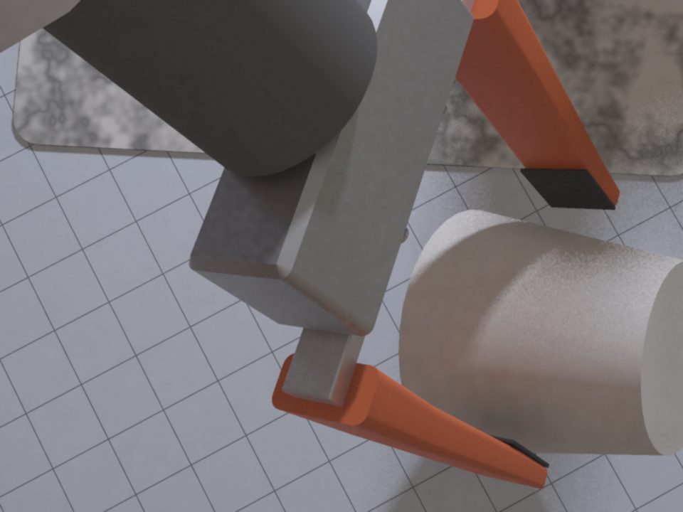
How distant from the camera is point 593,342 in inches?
11.88

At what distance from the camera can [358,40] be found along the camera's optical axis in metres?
0.207

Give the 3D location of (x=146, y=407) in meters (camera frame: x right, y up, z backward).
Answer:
(-0.081, -0.063, -0.418)

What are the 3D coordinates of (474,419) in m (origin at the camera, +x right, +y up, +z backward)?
(0.043, -0.053, -0.329)

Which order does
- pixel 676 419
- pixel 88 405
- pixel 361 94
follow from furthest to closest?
1. pixel 88 405
2. pixel 676 419
3. pixel 361 94

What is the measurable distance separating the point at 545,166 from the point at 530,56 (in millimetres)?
55

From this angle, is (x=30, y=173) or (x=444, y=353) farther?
(x=30, y=173)

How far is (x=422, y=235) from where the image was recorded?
428 mm

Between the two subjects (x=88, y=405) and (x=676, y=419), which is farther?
(x=88, y=405)

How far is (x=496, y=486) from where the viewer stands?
0.414 m

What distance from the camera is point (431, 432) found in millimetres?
256

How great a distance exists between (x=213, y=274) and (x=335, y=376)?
3.8cm

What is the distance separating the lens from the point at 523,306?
0.315 metres

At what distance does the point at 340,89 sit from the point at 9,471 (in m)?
0.279

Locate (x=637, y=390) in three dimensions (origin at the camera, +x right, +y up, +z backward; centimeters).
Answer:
(8.7, -4.0, -29.6)

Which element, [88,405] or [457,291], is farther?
[88,405]

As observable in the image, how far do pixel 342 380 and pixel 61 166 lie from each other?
0.240 meters

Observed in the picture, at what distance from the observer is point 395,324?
423mm

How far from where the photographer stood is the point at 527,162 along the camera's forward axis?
0.330 metres

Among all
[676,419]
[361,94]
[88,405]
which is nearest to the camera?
[361,94]

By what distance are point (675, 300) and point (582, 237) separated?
3.8cm

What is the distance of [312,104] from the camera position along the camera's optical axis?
0.660 feet

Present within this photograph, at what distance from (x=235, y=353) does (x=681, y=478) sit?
191mm
